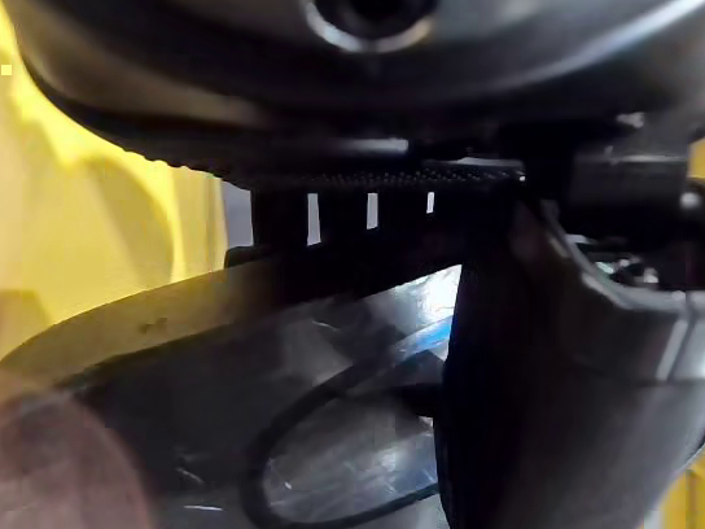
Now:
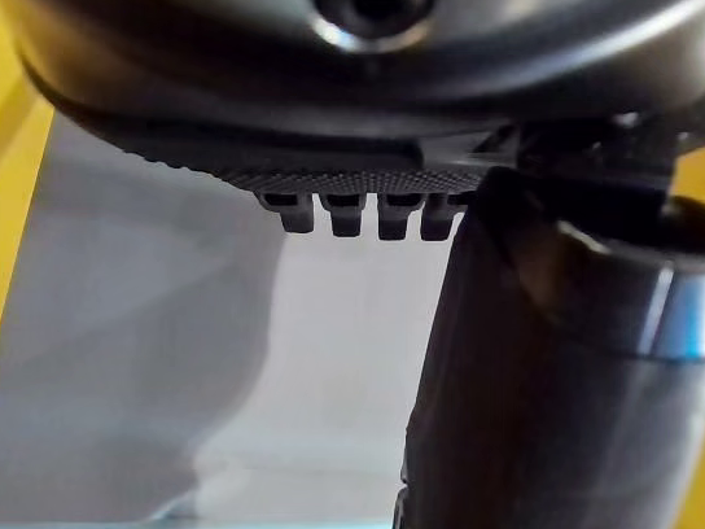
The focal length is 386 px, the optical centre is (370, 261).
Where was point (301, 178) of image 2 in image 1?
on the gripper
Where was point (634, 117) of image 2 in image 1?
on the gripper
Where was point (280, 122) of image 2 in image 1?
on the gripper
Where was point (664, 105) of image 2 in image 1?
on the gripper
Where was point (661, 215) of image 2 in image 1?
on the gripper
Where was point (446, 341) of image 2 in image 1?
on the gripper
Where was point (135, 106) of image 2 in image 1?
on the gripper
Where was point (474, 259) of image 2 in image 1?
on the gripper
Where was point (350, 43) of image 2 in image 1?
moved
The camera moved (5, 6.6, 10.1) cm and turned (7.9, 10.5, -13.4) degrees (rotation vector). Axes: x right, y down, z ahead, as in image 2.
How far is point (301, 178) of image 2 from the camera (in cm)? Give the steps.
Match in image 1: it moves with the camera, so can't triangulate
Depth by eye ≈ 7.5 cm
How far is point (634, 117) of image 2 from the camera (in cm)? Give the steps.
Match in image 1: it moves with the camera, so can't triangulate
Depth by eye ≈ 5.4 cm
